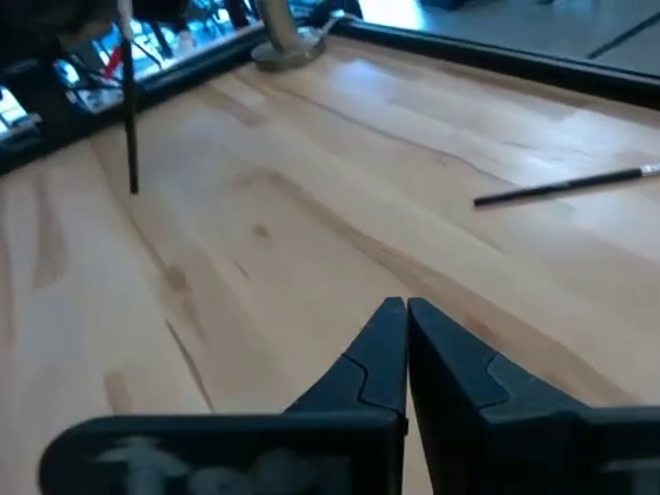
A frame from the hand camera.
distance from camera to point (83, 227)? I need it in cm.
41.0 cm.
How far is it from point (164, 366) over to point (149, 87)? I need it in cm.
46.6 cm.
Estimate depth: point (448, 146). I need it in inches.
13.6 in.
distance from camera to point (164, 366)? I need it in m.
0.262 m.
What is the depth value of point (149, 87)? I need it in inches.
23.9 in.
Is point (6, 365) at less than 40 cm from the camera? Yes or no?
Yes.
